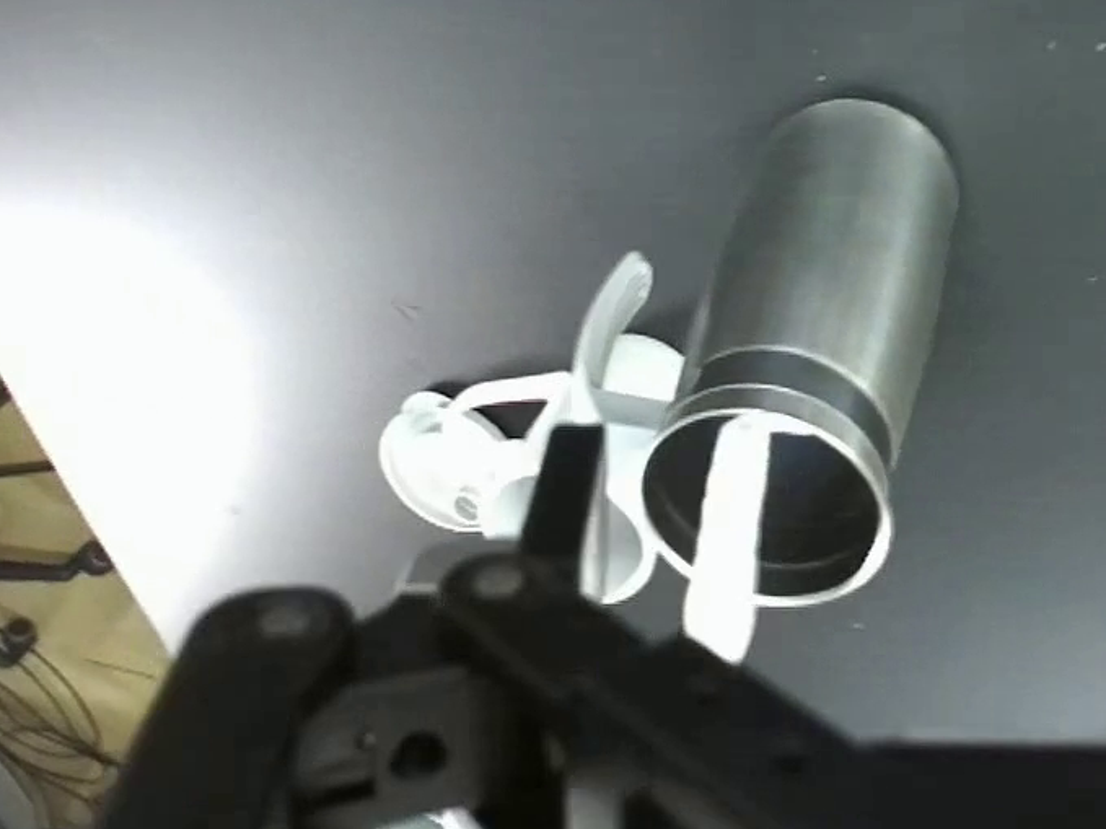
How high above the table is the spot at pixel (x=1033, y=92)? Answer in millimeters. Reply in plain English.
It's 0 millimeters up.
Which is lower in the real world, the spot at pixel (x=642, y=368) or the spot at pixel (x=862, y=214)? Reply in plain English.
It's the spot at pixel (x=642, y=368).
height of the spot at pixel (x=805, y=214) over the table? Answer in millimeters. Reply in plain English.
It's 109 millimeters up.
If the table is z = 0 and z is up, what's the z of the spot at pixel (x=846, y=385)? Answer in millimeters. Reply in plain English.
It's 203 millimeters up.
